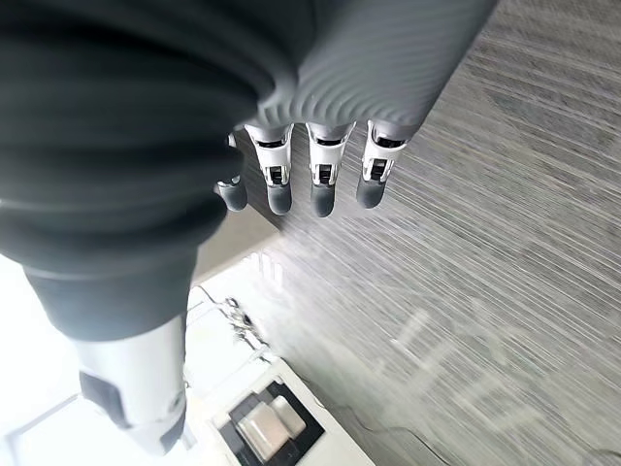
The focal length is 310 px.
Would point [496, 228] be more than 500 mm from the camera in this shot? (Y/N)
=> Y
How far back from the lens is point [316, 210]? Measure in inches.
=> 9.9 in
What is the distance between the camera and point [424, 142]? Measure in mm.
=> 740 mm
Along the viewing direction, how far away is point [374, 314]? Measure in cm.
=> 125.6 cm
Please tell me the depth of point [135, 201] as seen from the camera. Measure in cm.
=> 6.9 cm
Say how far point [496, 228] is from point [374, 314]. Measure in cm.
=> 64.5 cm
